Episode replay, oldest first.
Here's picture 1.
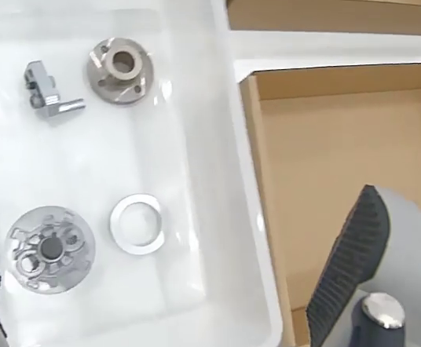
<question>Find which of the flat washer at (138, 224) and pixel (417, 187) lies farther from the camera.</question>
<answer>pixel (417, 187)</answer>
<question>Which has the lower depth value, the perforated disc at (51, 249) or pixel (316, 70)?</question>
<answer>perforated disc at (51, 249)</answer>
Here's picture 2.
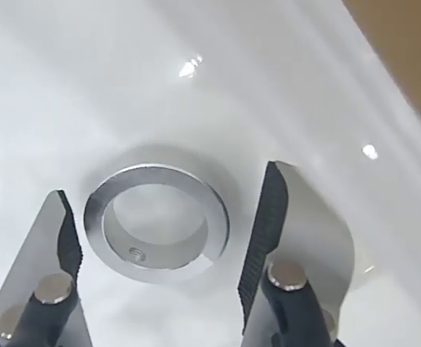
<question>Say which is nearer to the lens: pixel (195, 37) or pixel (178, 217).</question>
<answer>pixel (195, 37)</answer>
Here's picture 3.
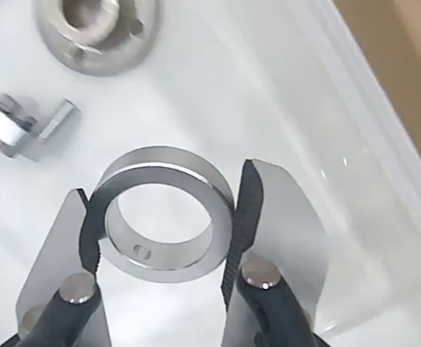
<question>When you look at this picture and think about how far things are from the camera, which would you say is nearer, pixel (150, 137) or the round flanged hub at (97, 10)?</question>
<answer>round flanged hub at (97, 10)</answer>
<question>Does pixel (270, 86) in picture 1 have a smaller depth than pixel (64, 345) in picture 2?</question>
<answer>no</answer>
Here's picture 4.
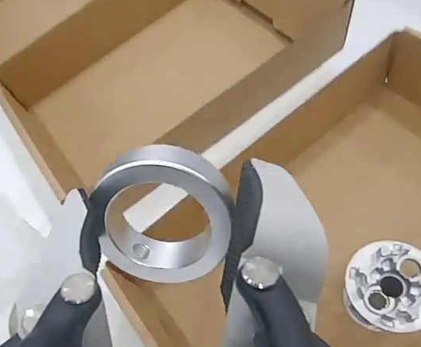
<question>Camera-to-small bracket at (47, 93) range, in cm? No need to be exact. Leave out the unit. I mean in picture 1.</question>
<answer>28</answer>
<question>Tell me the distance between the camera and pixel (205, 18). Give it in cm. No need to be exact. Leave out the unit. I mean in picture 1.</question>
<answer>26</answer>
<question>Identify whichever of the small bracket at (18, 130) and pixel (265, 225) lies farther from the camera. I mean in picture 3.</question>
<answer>small bracket at (18, 130)</answer>
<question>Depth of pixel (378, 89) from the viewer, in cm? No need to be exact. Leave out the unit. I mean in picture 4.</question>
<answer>36</answer>
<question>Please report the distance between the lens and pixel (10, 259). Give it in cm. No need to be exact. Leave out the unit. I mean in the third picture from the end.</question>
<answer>16</answer>
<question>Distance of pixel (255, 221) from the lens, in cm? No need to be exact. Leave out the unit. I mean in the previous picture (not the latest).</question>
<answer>10</answer>
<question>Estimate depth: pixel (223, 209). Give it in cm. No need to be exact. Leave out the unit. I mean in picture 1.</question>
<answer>29</answer>
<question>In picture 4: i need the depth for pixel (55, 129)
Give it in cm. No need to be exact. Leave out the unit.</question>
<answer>42</answer>
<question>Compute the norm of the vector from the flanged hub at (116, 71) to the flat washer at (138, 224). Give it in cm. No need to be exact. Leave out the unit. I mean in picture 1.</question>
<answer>13</answer>
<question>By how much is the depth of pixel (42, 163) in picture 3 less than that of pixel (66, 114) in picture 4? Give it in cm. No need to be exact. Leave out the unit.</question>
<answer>23</answer>
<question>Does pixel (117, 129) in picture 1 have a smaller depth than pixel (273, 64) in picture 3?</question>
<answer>no</answer>
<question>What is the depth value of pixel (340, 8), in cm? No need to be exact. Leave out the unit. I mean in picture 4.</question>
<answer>34</answer>
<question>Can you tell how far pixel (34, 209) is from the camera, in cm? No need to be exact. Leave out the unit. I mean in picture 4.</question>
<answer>38</answer>
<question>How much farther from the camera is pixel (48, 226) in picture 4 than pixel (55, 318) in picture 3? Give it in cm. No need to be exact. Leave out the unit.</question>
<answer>29</answer>
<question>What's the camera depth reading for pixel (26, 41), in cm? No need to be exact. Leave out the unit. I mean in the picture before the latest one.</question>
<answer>18</answer>
